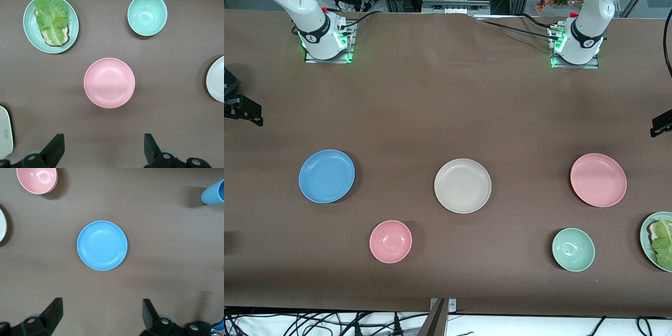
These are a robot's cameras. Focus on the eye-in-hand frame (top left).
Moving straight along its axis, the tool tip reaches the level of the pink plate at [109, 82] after 384 mm.
